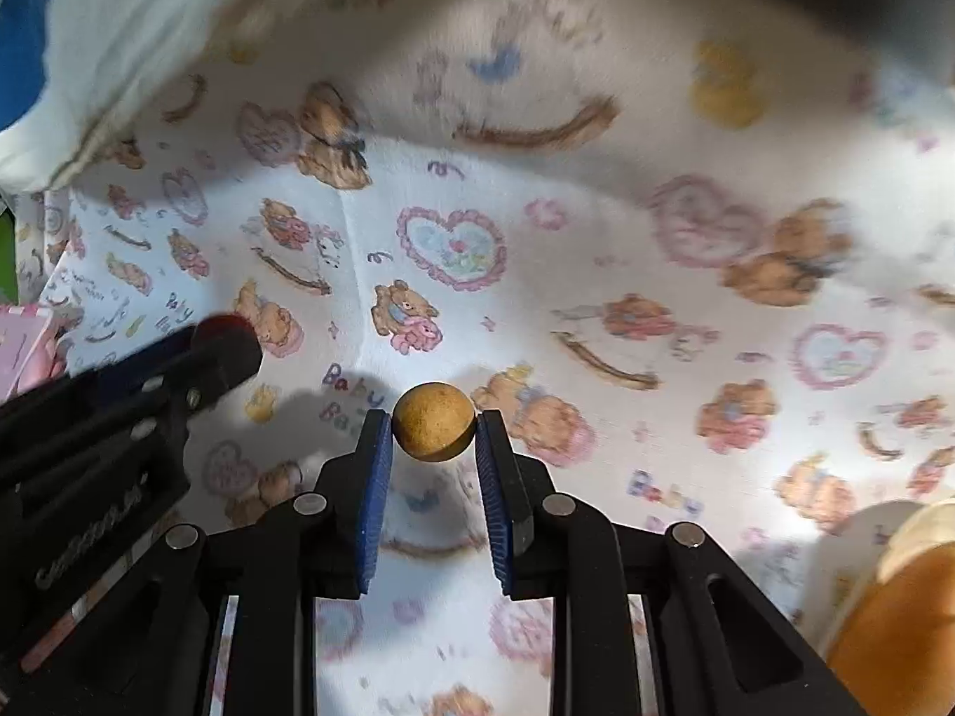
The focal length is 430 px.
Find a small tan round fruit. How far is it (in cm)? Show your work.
Location: (433, 421)
Opposite edges: (434, 382), (434, 461)
Apparent size = 461 - 382 = 79 px
True size: about 2.2 cm
Depth = focal length * true size / apparent size = 430 * 2.2 / 79 = 12.0 cm
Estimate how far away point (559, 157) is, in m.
0.092
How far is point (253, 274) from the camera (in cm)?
19.2
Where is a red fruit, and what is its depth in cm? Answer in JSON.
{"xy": [221, 329], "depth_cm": 14.6}
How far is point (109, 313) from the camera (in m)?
0.253
